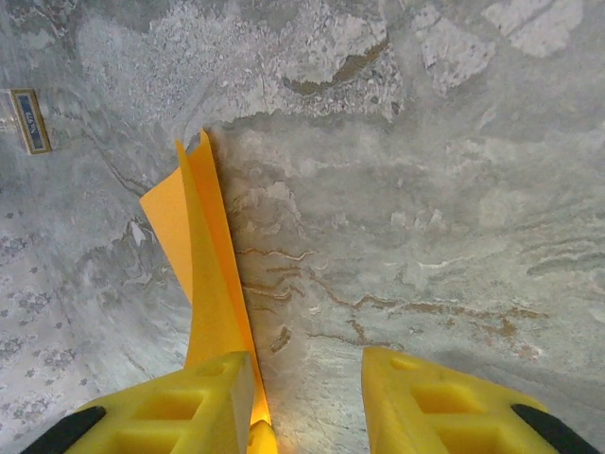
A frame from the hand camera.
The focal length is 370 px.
- Distance of the orange-yellow paper at (173, 200) from the gripper fingertips?
- about 0.139 metres
